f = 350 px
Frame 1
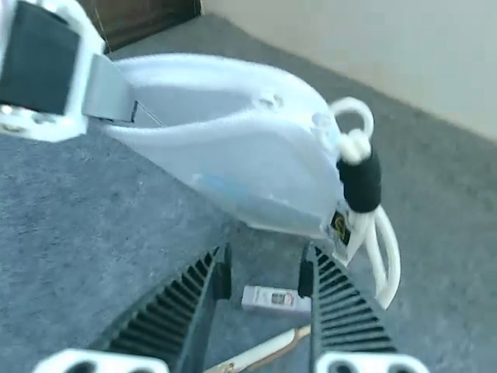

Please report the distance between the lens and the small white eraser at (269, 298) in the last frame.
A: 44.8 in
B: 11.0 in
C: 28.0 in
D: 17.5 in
B
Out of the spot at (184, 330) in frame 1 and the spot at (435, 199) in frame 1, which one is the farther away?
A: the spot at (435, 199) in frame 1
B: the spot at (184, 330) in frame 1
A
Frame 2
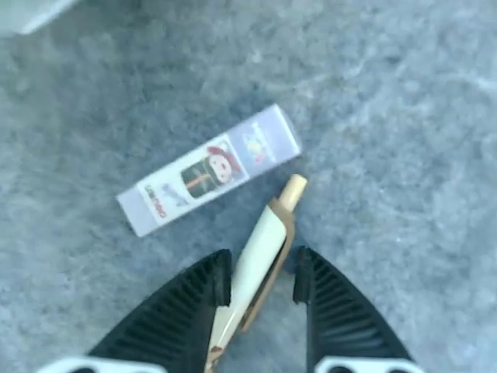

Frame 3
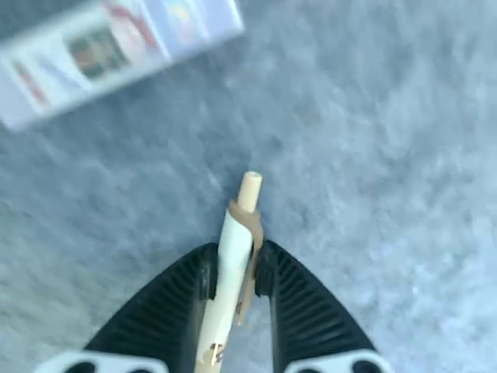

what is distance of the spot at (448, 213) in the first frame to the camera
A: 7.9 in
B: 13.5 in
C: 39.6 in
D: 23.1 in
B
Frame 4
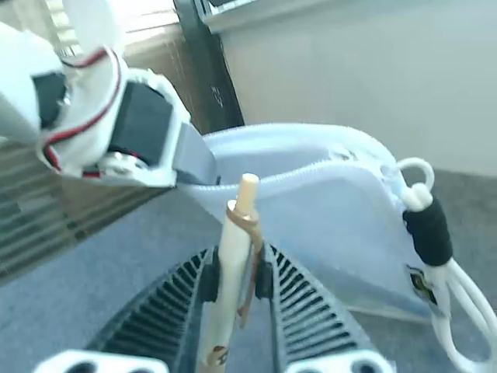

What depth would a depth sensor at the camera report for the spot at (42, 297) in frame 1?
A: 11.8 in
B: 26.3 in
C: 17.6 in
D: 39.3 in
A
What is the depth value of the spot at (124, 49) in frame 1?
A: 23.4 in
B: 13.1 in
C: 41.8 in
A
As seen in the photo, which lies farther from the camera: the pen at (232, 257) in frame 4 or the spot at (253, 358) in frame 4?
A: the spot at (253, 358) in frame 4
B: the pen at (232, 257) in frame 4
A
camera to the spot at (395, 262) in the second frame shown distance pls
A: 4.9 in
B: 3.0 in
A
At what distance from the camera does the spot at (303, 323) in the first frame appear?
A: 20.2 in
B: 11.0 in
B
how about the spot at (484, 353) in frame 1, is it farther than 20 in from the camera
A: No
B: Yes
A
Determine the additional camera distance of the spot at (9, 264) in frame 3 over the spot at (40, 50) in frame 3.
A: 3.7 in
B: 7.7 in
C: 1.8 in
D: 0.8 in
C
